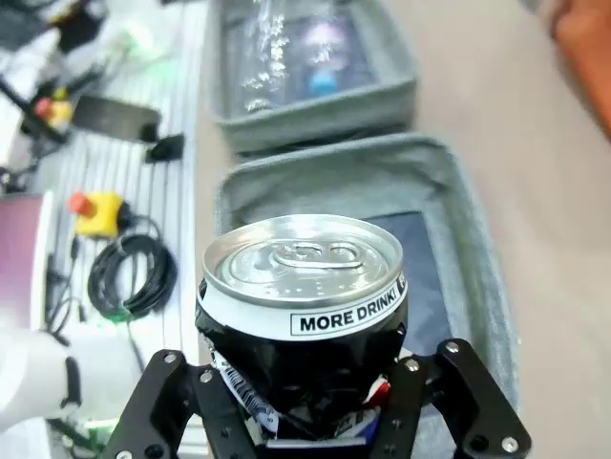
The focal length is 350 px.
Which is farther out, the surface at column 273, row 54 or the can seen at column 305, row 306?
the surface at column 273, row 54

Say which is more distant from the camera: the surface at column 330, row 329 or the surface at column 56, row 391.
the surface at column 56, row 391

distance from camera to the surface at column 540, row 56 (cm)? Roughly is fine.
41 cm

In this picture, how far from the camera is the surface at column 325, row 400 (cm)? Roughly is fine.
10 cm

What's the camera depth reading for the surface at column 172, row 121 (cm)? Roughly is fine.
62 cm

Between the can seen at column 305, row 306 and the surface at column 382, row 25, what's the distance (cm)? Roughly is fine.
40 cm

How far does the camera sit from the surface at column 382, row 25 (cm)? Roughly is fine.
37 cm

